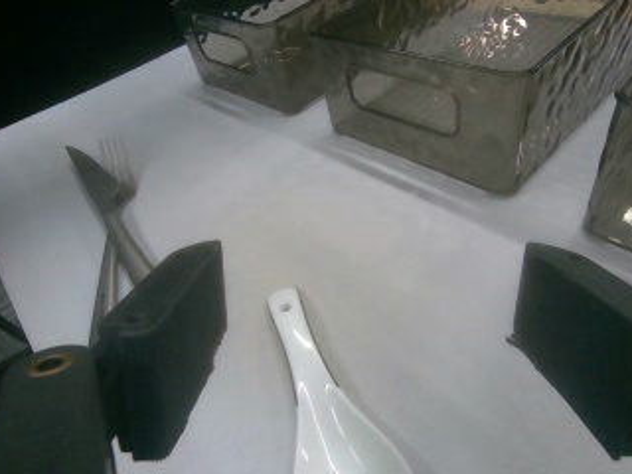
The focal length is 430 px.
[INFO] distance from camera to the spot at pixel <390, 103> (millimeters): 269
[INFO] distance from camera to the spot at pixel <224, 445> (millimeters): 181
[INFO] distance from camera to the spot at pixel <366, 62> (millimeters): 259
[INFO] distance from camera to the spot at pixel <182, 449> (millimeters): 183
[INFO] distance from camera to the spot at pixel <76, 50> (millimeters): 871
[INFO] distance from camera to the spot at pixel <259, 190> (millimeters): 301
